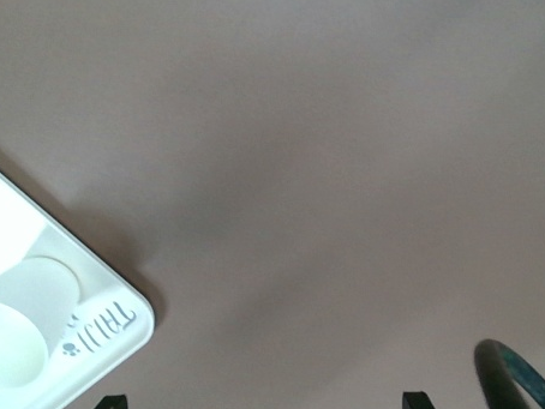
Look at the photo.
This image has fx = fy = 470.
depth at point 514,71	12.6in
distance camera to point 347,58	12.6in
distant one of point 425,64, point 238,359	Point 238,359
